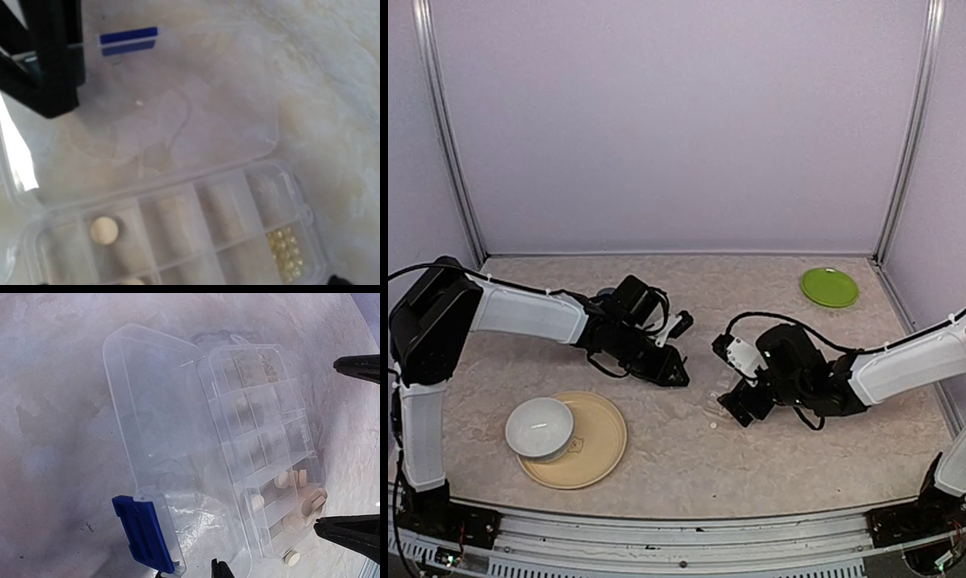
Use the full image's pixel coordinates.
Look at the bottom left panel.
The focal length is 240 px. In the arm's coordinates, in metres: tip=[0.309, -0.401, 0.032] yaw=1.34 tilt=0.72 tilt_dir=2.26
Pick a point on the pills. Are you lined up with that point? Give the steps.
Pills: pixel (284, 478)
Spot straight below the gripper: (173, 557)
Offset right in the image ~ 0.083 m
Offset up in the image ~ 0.038 m
Image right, in the arm's axes = (cos(yaw), sin(yaw)) = (cos(1.34), sin(1.34)) = (0.229, 0.973)
Image up, in the arm's axes = (-sin(yaw), cos(yaw)) = (-0.973, 0.229)
Move = offset right * image right + offset up * image up = 0.083 * (0.229, 0.973) + 0.038 * (-0.973, 0.229) = (-0.018, 0.089) m
Target = tip + move = (0.309, -0.401) + (-0.018, 0.089) = (0.291, -0.312) m
Distance to move = sqrt((-0.018)**2 + 0.089**2) = 0.091 m
Lined up (within 0.02 m)? 0.091 >= 0.02, so no
